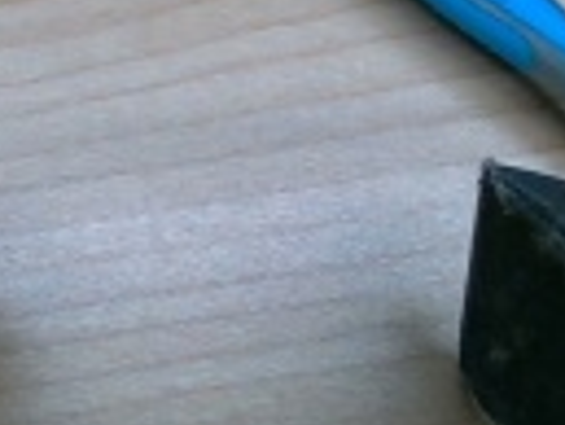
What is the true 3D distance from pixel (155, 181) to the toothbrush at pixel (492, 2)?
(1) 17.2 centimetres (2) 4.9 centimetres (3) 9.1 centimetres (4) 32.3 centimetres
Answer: 2
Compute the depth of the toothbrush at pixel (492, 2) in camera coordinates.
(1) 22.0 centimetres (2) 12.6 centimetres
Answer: 2
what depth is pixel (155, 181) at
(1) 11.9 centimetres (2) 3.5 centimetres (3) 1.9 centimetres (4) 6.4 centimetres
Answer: 1
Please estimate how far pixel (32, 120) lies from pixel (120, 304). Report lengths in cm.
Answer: 2.8 centimetres.
